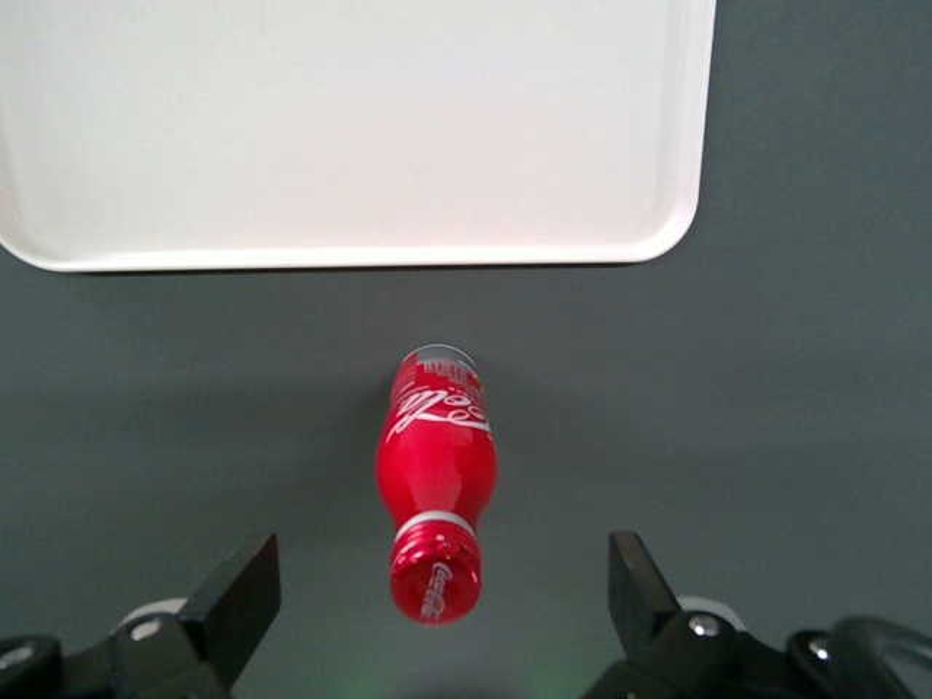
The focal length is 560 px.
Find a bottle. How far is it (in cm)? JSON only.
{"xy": [434, 457], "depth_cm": 21.8}
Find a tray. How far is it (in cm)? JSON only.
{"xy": [192, 134], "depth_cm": 29.4}
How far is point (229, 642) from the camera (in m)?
0.115
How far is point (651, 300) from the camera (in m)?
0.339
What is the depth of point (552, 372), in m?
0.347
